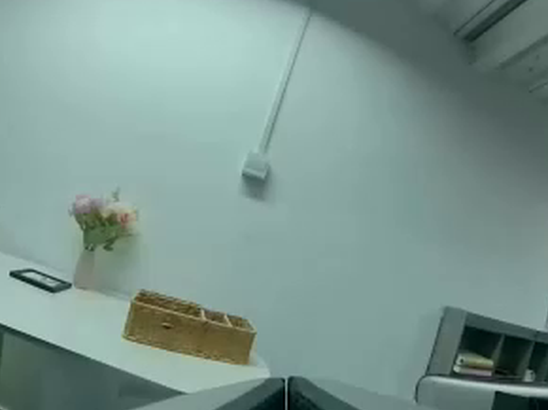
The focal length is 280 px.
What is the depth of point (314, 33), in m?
1.211
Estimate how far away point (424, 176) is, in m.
1.299
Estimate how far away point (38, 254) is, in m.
0.898
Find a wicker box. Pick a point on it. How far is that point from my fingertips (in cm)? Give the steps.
Where the fingertips would meet: at (305, 372), depth ≈ 11.0 cm
Wicker box: at (188, 325), depth ≈ 65.0 cm
Forward = object depth - fingertip depth = 65.0 - 11.0 = 54.0 cm
Right of the fingertips ≈ -24.3 cm
Down from the fingertips ≈ 15.1 cm
Total distance = √(forward² + right² + down²) = √(54.0² + (-24.3)² + 15.1²) = 61.1 cm
